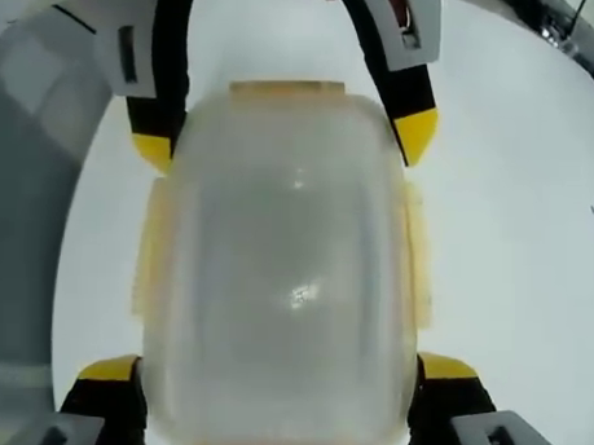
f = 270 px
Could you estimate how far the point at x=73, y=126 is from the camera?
Approximately 21.5 cm.
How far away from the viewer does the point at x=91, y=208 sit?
Approximately 18.6 cm.
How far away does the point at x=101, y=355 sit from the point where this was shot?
Approximately 14.6 cm.
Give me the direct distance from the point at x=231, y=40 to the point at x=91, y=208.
Approximately 23.6 cm.
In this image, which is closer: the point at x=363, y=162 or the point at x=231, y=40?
The point at x=363, y=162.
